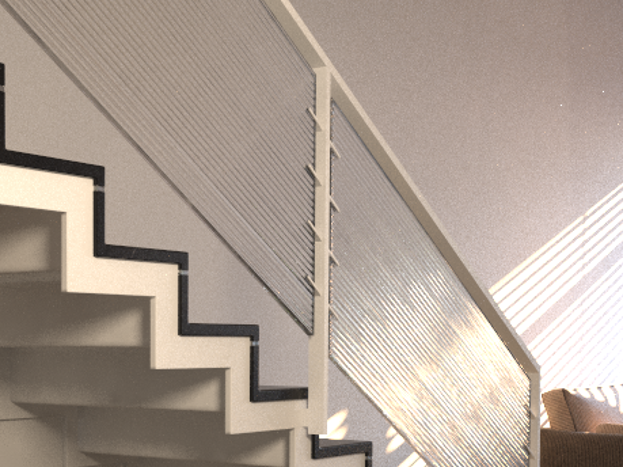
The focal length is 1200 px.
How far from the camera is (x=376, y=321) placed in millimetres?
3537

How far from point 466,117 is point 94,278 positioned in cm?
389

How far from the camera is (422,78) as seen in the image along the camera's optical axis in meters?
5.87

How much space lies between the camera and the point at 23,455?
11.8 ft

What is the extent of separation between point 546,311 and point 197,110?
453cm

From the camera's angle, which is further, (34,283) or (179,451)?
(179,451)

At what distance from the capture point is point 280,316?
4.80 meters

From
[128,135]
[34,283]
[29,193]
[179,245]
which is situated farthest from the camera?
[179,245]

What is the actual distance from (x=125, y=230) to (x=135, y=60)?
1.42m

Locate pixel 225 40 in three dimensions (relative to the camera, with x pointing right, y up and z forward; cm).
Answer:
(-21, 46, 298)

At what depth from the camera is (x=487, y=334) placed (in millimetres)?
4162

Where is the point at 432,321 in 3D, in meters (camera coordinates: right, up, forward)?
(0.38, -0.28, 3.83)

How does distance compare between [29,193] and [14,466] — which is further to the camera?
[14,466]

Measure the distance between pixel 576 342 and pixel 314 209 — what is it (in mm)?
4488

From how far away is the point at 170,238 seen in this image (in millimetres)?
4248

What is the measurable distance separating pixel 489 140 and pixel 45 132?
3218 millimetres

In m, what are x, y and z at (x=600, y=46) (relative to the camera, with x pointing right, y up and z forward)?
(1.76, 1.12, 7.84)

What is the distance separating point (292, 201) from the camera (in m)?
3.19

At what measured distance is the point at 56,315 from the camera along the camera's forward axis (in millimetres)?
3037

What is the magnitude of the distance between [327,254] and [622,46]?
5.38 m

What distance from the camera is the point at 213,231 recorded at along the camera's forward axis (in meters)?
2.92

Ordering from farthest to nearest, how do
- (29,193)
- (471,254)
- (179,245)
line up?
(471,254) > (179,245) > (29,193)

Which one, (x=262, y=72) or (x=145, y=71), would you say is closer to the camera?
(x=145, y=71)
